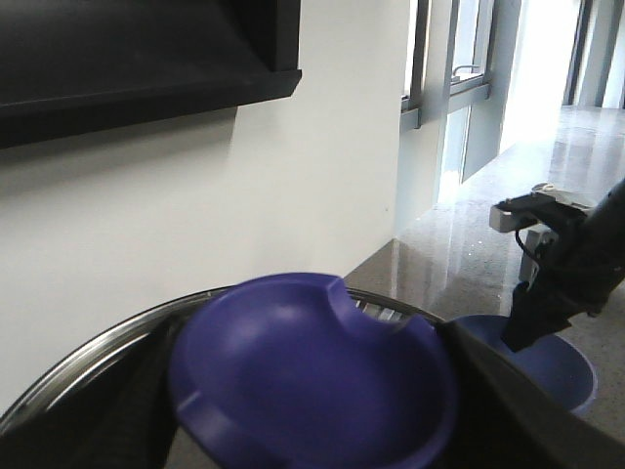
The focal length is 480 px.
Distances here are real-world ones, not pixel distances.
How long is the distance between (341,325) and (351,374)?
0.039 ft

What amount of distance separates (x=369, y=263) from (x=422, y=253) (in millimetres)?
96

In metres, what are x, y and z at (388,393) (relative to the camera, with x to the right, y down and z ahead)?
(0.015, 0.036, 0.099)

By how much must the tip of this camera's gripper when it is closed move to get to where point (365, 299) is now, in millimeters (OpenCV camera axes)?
(21, 0, 75)

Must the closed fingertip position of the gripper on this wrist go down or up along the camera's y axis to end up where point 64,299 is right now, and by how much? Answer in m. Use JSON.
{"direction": "down", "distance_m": 0.028}

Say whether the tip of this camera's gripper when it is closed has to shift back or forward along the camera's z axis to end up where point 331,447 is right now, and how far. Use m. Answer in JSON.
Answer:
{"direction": "back", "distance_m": 0.025}

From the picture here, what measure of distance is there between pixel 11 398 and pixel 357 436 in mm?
334

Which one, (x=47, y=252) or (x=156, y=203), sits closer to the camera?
(x=47, y=252)

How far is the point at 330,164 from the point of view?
62.8 cm

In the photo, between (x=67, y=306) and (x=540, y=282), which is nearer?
(x=67, y=306)

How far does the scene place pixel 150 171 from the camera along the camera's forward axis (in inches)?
15.50

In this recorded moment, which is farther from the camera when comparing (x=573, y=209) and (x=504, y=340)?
(x=504, y=340)

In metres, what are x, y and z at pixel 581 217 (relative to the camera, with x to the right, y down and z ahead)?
(0.246, 0.002, 0.445)

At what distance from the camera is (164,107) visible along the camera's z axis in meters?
0.320

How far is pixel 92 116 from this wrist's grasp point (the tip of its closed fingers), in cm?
22.3

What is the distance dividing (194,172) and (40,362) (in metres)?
0.190

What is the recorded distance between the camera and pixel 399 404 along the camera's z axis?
0.097 meters

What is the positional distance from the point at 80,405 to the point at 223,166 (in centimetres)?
40.1

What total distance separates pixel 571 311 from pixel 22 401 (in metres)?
0.440

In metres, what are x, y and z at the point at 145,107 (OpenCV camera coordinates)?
(-0.106, -0.068, 0.307)

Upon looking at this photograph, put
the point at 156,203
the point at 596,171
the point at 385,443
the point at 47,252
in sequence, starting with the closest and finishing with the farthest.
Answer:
the point at 385,443, the point at 47,252, the point at 156,203, the point at 596,171

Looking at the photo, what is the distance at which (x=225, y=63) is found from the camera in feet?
1.189

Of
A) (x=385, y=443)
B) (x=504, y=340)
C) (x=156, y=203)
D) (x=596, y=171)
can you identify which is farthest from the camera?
(x=596, y=171)

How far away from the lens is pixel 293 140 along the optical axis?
0.550m

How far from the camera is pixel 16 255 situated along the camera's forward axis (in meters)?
0.318

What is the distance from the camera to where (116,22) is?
0.303m

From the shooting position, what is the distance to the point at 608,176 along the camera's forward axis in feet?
3.794
